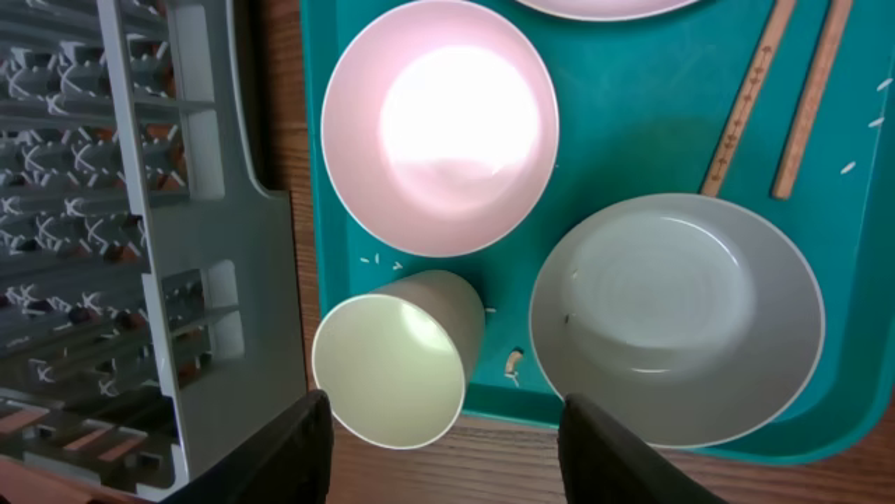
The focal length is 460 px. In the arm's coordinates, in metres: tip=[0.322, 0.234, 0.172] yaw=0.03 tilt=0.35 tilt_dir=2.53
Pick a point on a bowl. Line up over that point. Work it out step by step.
Bowl: at (439, 125)
Going straight down, the gripper lands at: (533, 247)
Offset right in the picture ≈ -0.054 m
Offset up in the picture ≈ 0.069 m
Picture right, in the arm's axes = (cos(yaw), sin(yaw)) = (cos(0.03), sin(0.03)) = (1.000, 0.030)
Picture up, in the arm's axes = (-sin(yaw), cos(yaw)) = (-0.030, 1.000)
Move = offset right × picture right + offset up × picture up = -0.054 × (1.000, 0.030) + 0.069 × (-0.030, 1.000) = (-0.056, 0.067) m
Goal = tip + move = (0.322, 0.234) + (-0.056, 0.067) = (0.266, 0.301) m
Distance to move = √((-0.056)² + 0.067²) = 0.087 m
Lined up before moving (within 0.02 m)? 0.087 ≥ 0.02, so no
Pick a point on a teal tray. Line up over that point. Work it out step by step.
Teal tray: at (648, 74)
Going straight down, the gripper lands at: (533, 247)
Offset right in the picture ≈ 0.053 m
Offset up in the picture ≈ 0.091 m
Picture right, in the arm's axes = (cos(yaw), sin(yaw)) = (cos(0.03), sin(0.03)) = (1.000, 0.030)
Picture up, in the arm's axes = (-sin(yaw), cos(yaw)) = (-0.030, 1.000)
Move = offset right × picture right + offset up × picture up = 0.053 × (1.000, 0.030) + 0.091 × (-0.030, 1.000) = (0.050, 0.093) m
Goal = tip + move = (0.322, 0.234) + (0.050, 0.093) = (0.372, 0.327) m
Distance to move = √(0.050² + 0.093²) = 0.106 m
Lined up before moving (within 0.02 m)? 0.106 ≥ 0.02, so no
